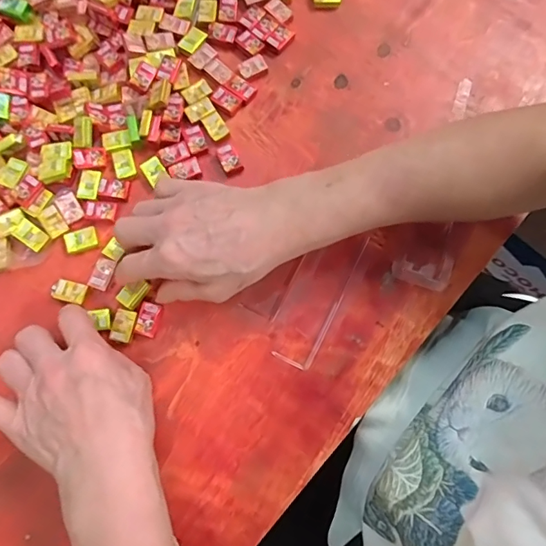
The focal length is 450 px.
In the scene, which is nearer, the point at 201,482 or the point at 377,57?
the point at 201,482

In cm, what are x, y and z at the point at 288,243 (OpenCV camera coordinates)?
(1.1, -2.0, 30.1)

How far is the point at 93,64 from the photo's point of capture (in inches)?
16.18

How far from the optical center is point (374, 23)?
1.396 ft

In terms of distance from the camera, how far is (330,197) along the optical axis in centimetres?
29.9

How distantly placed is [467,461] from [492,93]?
31.9 centimetres

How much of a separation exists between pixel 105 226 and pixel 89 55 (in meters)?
0.164

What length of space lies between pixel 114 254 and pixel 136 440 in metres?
0.158

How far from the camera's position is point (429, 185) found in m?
0.290

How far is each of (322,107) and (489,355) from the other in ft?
0.822

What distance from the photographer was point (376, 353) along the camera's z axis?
355 millimetres

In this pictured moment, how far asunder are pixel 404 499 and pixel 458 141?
9.02 inches

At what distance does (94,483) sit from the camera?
0.253m

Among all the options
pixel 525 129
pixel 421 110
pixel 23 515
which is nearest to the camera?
pixel 525 129

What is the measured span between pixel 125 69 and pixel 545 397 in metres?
0.413

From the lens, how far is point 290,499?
13.11 inches

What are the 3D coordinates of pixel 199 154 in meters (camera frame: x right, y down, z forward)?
(-0.064, -0.103, 0.392)

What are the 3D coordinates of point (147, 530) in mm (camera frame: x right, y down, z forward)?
(-69, 142, 248)

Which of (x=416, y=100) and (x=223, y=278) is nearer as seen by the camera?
(x=223, y=278)

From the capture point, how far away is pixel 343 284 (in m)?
0.365

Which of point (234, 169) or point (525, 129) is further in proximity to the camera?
point (234, 169)

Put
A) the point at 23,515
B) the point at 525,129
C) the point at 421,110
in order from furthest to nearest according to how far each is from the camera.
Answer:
1. the point at 421,110
2. the point at 23,515
3. the point at 525,129

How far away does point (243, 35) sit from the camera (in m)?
0.415
